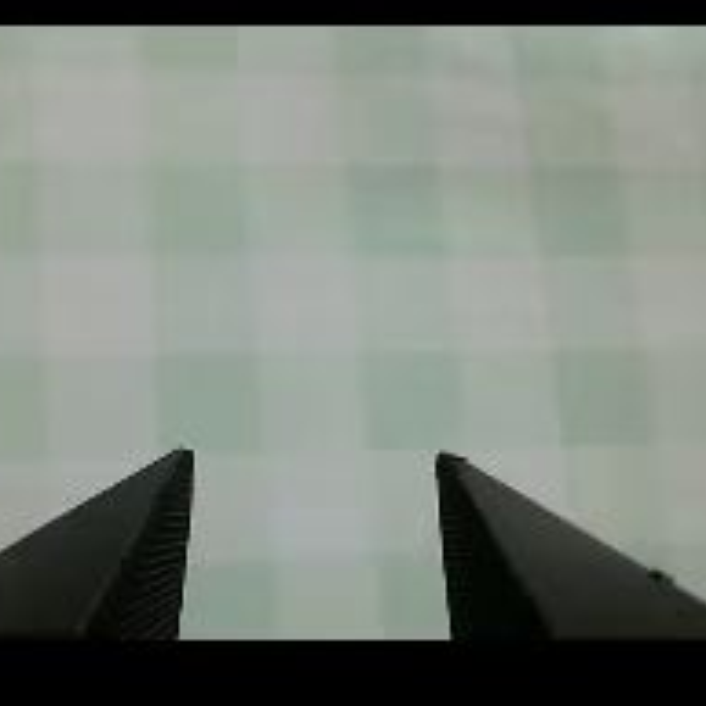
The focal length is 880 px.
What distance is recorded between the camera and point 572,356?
350 millimetres

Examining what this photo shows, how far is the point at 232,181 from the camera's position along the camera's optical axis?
1.113 feet

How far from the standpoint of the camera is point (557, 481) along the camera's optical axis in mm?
342

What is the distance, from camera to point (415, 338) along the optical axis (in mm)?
341

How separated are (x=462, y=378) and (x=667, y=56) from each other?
16.9 cm

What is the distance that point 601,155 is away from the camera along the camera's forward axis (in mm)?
366

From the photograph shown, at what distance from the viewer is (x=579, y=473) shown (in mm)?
343

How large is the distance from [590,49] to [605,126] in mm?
34

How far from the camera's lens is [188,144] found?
0.339 meters

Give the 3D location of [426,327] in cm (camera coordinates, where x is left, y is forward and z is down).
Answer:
(-2.8, 34.2, -1.0)

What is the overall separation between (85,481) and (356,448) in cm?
9.9

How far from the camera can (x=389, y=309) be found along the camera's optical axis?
13.42 inches

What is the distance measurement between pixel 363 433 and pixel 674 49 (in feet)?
0.703

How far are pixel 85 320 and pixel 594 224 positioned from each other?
20.5cm

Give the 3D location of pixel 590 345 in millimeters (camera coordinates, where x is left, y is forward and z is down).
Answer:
(-94, 352, -3)

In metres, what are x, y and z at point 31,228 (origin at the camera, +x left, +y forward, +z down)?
(0.120, 0.323, -0.046)

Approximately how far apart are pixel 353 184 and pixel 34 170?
12.1 centimetres

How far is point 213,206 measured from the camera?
33.6 centimetres
